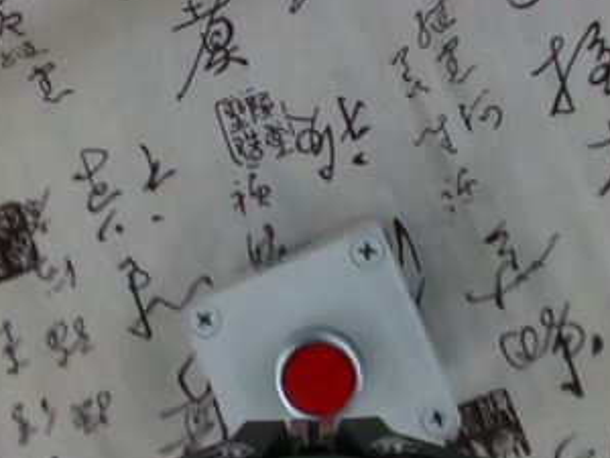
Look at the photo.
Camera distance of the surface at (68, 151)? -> About 39.3 cm.
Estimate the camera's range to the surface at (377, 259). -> About 30.3 cm.
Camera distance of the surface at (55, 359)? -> About 39.9 cm.
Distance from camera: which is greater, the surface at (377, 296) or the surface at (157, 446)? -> The surface at (157, 446).
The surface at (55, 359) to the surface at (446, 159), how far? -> About 18.7 cm.
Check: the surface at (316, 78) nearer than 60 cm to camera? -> Yes.
